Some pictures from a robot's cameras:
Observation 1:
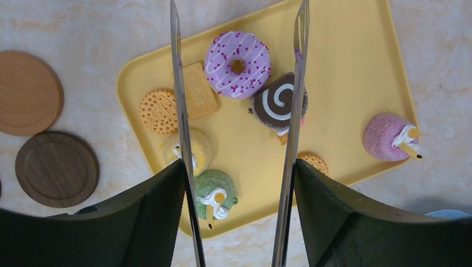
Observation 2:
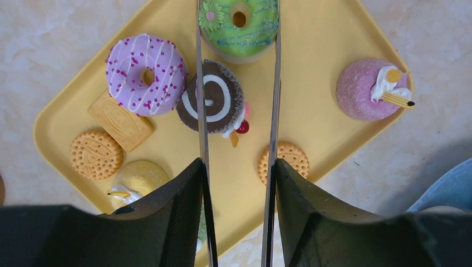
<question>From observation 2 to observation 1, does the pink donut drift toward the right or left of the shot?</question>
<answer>right</answer>
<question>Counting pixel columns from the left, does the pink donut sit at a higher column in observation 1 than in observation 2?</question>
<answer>yes</answer>
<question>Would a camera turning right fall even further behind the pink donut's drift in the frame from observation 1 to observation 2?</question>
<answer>yes</answer>
